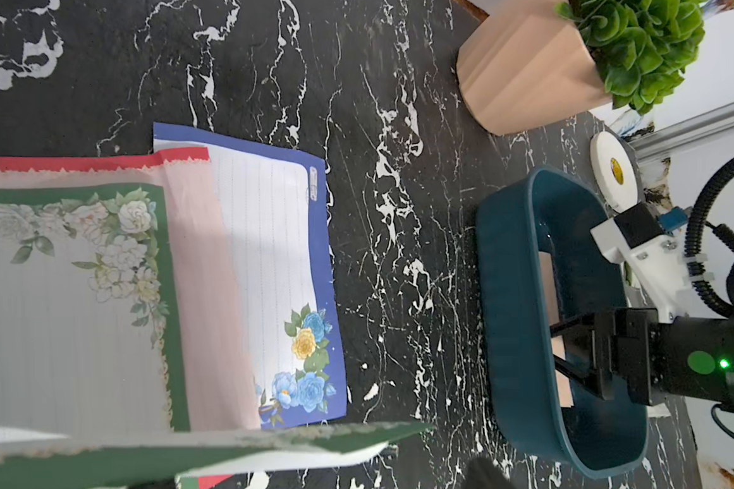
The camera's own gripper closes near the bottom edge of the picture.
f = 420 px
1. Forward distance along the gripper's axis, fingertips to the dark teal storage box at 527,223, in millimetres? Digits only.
252
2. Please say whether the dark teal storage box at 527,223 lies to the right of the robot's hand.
Yes.
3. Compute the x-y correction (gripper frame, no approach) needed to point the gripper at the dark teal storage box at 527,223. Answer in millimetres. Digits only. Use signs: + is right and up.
(167, -55)
